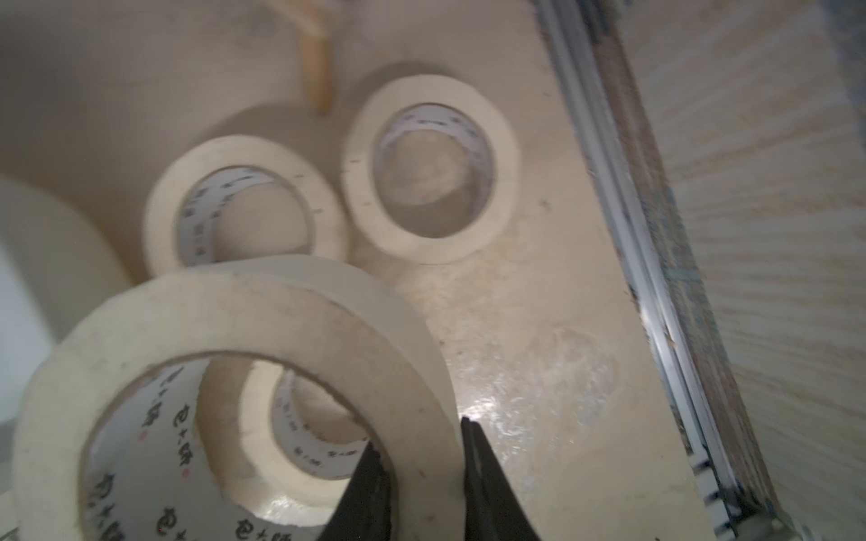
From this photo, how wide is the art tape roll at (422, 102) (mm)? Number only.
114
Give me the depth of the cream masking-tape roll at (230, 164). [mm] Number only.
186
